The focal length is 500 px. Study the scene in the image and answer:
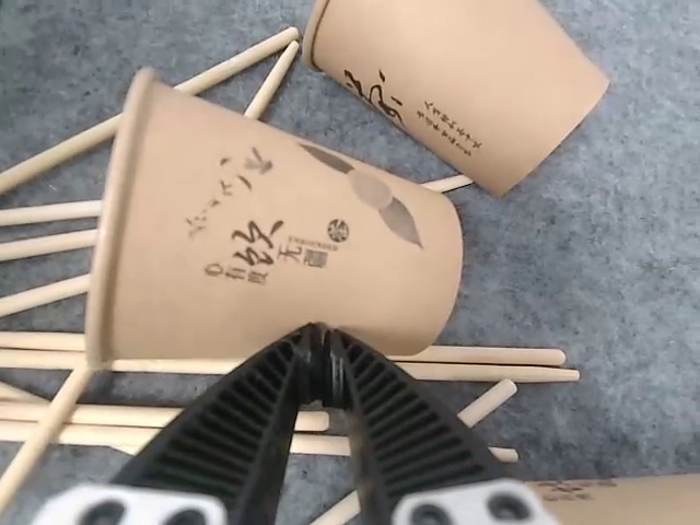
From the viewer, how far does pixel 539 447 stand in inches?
6.58

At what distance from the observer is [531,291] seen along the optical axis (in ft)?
0.606

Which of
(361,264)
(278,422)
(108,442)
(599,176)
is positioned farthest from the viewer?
(599,176)

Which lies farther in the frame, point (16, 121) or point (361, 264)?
point (16, 121)

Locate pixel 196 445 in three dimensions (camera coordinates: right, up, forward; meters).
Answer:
(-0.026, -0.033, 0.087)

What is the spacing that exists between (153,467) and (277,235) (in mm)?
50

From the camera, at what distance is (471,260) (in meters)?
0.186

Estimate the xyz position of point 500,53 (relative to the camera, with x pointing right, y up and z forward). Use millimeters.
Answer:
(46, 60, 148)

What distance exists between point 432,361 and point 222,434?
9.8 centimetres

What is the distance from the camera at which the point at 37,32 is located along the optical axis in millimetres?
197

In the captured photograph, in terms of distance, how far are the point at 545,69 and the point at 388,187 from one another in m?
0.065

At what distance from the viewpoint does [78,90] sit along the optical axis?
0.626 ft

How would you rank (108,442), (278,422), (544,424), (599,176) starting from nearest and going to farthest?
(278,422), (108,442), (544,424), (599,176)

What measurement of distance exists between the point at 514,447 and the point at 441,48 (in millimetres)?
130

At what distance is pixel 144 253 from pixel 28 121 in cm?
12.6

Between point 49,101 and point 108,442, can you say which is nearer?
point 108,442

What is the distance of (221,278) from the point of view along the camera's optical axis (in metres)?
0.106

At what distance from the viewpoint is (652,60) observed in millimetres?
226

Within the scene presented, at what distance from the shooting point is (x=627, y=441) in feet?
0.562

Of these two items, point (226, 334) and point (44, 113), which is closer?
point (226, 334)

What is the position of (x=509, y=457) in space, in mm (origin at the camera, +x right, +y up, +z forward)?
(54, -66, 163)

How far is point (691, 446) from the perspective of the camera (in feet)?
0.570

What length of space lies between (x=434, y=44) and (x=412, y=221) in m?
0.062
